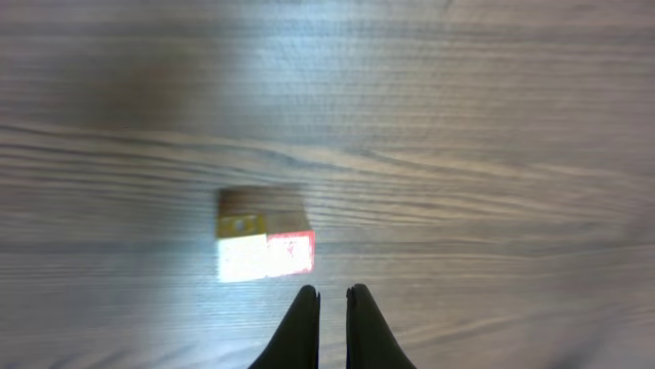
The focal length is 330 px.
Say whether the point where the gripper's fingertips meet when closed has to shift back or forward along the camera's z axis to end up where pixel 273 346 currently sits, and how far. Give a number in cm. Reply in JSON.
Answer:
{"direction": "back", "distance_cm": 3.3}

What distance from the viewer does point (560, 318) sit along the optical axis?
0.37m

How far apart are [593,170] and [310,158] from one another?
26.6 cm

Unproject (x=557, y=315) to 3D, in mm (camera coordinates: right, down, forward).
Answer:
(255, 145, 367)

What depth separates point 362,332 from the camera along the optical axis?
6.7 centimetres

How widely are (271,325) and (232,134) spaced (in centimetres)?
15.7

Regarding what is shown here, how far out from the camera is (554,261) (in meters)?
0.33

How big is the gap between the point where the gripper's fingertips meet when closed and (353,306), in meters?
0.02

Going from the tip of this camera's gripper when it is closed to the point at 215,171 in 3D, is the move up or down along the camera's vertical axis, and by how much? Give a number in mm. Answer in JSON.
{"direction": "up", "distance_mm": 42}

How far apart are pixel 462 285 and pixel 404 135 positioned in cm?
16.3

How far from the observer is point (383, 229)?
0.858 feet

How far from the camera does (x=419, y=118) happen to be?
236 mm

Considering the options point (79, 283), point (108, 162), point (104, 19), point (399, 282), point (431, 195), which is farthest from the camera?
point (399, 282)

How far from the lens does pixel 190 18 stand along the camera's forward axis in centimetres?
17.9

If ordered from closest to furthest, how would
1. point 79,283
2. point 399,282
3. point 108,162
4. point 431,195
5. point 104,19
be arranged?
point 104,19
point 108,162
point 79,283
point 431,195
point 399,282

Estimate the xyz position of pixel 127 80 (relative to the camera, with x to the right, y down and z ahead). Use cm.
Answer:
(-11.0, -5.7, 18.1)

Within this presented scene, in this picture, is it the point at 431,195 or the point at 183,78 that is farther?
the point at 431,195

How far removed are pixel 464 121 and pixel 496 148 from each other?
4.1 centimetres

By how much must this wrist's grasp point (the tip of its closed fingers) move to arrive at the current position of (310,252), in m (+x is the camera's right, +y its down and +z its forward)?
(-0.011, 0.010, 0.120)

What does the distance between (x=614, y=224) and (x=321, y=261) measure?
310 millimetres

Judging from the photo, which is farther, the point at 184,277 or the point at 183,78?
the point at 184,277

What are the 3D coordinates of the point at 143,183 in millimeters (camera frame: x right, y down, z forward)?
(-113, -1, 202)

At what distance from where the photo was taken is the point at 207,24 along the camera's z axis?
18.1cm

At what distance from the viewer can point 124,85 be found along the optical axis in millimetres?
181

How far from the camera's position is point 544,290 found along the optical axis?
34.6cm

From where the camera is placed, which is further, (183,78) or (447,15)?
(447,15)
